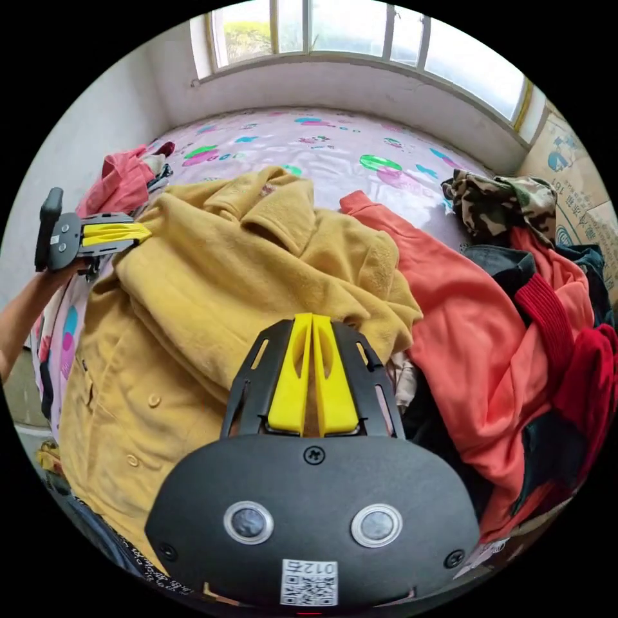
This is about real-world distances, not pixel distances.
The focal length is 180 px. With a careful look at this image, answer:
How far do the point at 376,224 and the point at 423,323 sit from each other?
0.625 ft

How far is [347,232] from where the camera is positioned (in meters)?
0.243

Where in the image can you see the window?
(361, 32)

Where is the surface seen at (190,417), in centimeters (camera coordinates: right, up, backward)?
(-15.1, -13.3, -17.8)

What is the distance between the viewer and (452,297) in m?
0.222

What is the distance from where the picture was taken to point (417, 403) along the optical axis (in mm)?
203

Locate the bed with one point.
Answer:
(335, 144)

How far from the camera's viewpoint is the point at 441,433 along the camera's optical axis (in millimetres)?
173

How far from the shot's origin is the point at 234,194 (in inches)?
11.36

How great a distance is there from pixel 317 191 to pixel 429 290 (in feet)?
1.093

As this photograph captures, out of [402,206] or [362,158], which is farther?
[362,158]

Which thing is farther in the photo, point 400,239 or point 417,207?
point 417,207

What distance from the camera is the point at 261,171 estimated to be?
32.0 cm

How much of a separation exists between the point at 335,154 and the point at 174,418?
77.7cm

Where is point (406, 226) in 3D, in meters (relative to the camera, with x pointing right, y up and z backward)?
(0.194, 0.169, -0.302)

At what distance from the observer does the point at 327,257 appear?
0.218 metres

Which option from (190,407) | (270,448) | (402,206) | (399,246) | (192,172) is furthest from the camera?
(192,172)

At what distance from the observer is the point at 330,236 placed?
0.759ft

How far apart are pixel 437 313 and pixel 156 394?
0.421 m
